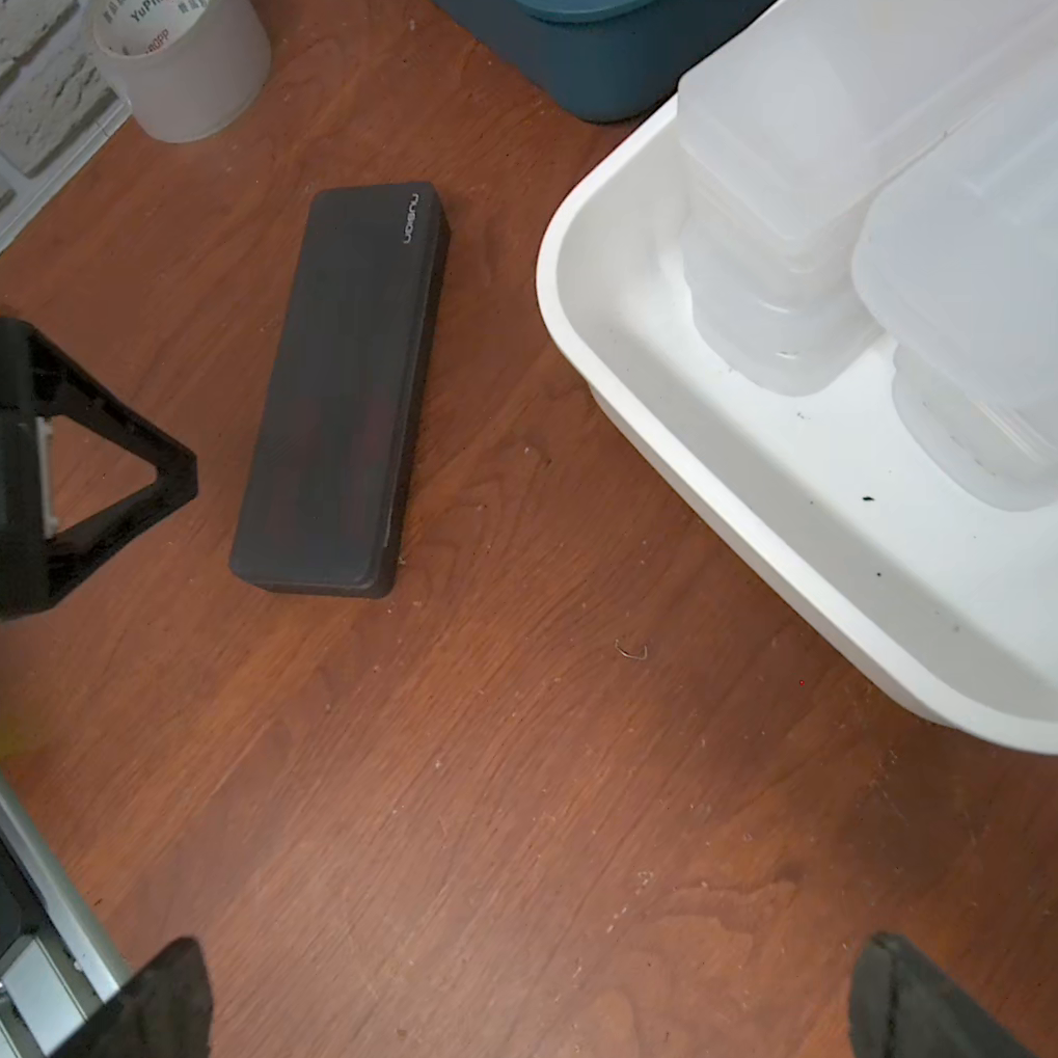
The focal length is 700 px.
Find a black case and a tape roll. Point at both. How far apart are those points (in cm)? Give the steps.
Black case: pixel (333, 451), depth ≈ 32.4 cm
Tape roll: pixel (188, 70), depth ≈ 39.5 cm
Gap in the image plane ≈ 23.7 cm
Depth gap = 39.5 - 32.4 = 7.1 cm
Distance = √(gap in the image plane² + depth gap²) = √(23.7² + 7.1²) = 24.7 cm
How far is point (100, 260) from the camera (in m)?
0.41
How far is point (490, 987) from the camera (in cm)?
25.9
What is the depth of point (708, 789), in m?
0.26
